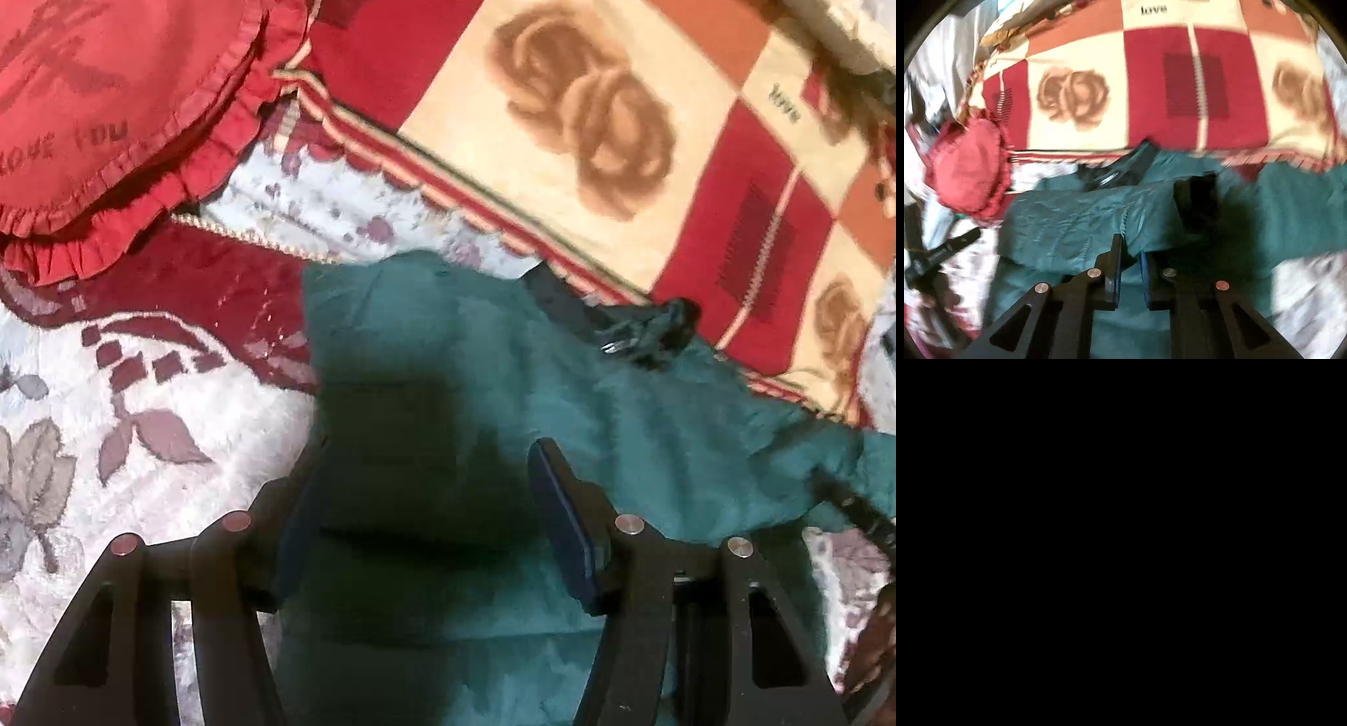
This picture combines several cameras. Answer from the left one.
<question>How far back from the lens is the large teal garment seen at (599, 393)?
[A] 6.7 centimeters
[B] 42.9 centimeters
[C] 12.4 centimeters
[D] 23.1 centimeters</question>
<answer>D</answer>
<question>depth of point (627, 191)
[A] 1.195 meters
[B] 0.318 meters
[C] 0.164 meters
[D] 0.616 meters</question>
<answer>B</answer>
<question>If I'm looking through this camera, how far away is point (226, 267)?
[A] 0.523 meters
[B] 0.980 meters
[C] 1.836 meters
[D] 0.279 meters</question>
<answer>D</answer>
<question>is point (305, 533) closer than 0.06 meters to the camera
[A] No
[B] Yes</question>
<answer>A</answer>
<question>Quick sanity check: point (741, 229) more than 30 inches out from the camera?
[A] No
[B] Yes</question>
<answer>A</answer>
